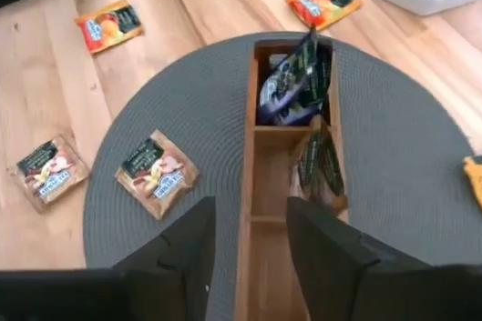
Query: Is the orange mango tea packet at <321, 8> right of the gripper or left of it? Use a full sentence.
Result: To reach the orange mango tea packet at <321, 8>, the hand has to go right.
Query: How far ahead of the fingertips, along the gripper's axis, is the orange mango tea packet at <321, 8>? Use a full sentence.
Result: The remaining forward travel before the fingers are even with the orange mango tea packet at <321, 8> is 30.2 centimetres.
